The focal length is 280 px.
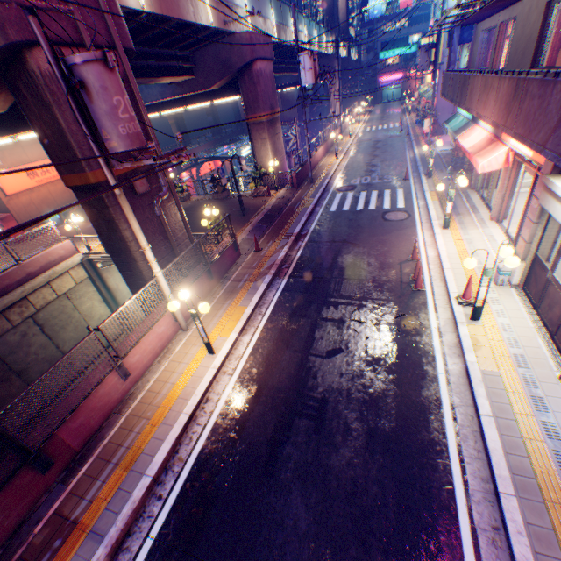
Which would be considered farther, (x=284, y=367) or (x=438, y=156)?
(x=438, y=156)

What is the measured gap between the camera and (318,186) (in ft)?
67.2

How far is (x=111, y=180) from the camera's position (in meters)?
6.52

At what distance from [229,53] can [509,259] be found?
18.7 meters

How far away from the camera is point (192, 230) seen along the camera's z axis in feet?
55.4

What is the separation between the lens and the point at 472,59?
15.4 meters

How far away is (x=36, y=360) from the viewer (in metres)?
14.8

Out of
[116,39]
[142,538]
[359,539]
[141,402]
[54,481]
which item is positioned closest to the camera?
[359,539]

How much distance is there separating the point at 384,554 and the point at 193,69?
23.5m

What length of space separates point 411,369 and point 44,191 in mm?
27849

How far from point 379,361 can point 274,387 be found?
2846 millimetres

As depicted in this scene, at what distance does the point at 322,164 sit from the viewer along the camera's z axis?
25.9 m

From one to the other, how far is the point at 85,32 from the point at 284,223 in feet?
34.3

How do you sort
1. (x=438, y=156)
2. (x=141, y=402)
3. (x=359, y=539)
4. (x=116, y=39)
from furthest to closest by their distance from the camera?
(x=438, y=156)
(x=116, y=39)
(x=141, y=402)
(x=359, y=539)

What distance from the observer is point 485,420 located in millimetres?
5590

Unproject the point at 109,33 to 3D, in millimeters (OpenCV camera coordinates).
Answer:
(-4978, -7168, 8148)

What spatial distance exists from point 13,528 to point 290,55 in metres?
40.2

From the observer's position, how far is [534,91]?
5711 millimetres

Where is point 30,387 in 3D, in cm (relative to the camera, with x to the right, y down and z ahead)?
(-474, 202, 532)

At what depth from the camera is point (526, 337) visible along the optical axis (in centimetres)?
699

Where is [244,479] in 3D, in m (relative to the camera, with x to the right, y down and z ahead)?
(-0.71, 4.00, 5.63)

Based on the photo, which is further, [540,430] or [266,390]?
[266,390]

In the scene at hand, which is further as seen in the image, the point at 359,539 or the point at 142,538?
the point at 142,538
